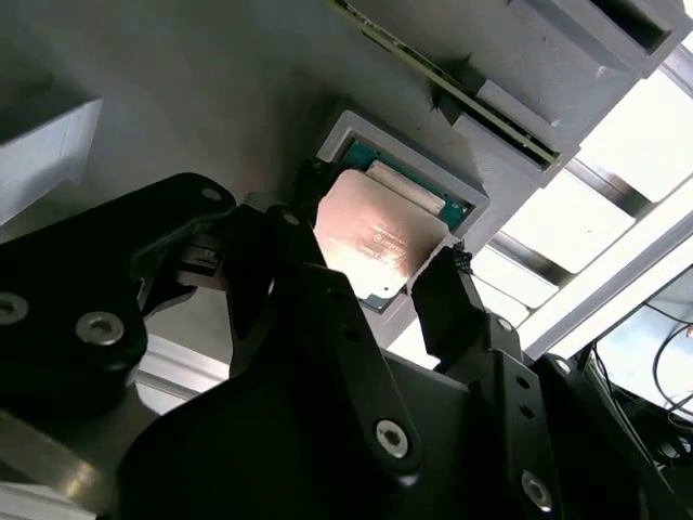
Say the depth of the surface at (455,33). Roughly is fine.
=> About 124 mm
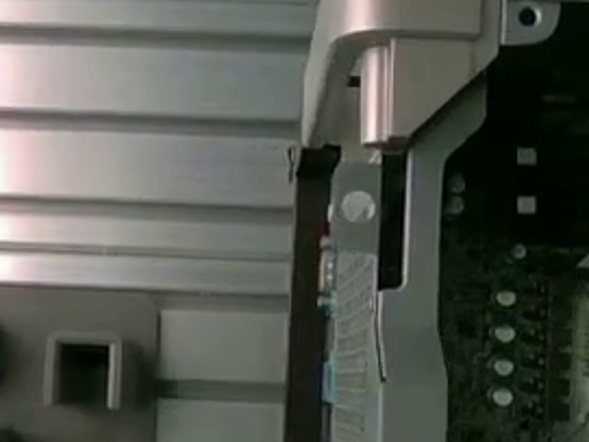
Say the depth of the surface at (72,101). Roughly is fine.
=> About 398 mm
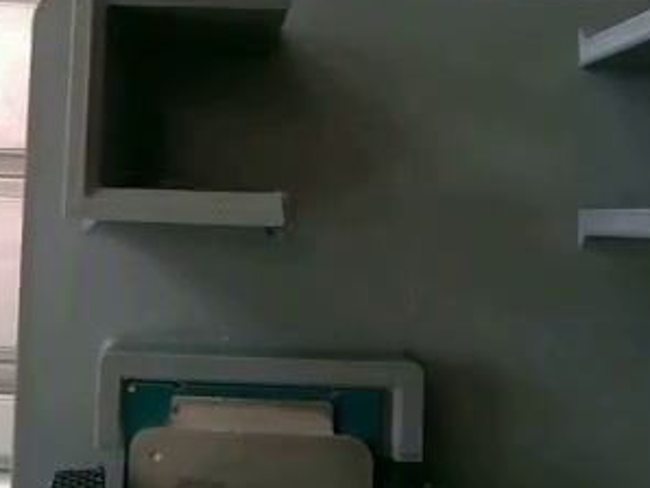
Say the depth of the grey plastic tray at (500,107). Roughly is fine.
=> About 173 mm
